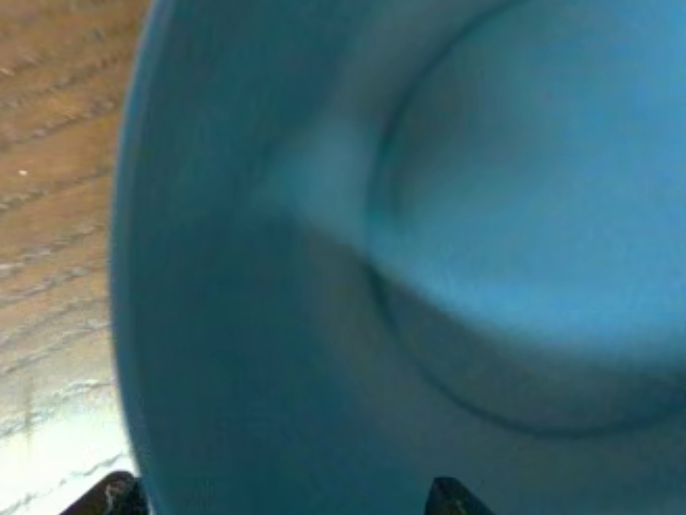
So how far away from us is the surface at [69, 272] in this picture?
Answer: About 5.1 inches from the camera.
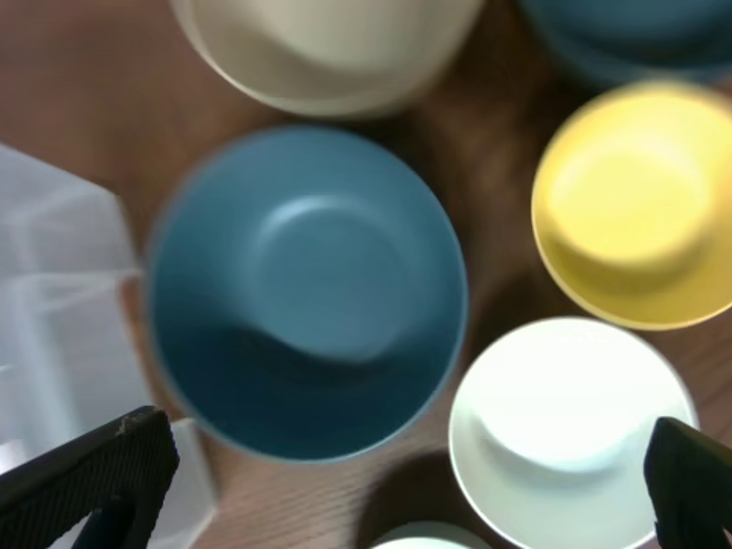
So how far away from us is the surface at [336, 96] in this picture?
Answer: About 12.4 inches from the camera.
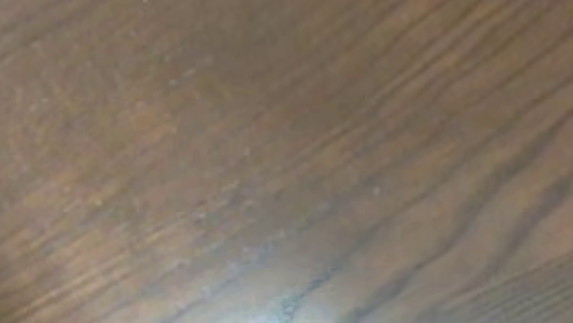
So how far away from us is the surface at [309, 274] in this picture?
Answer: About 10.1 inches from the camera.
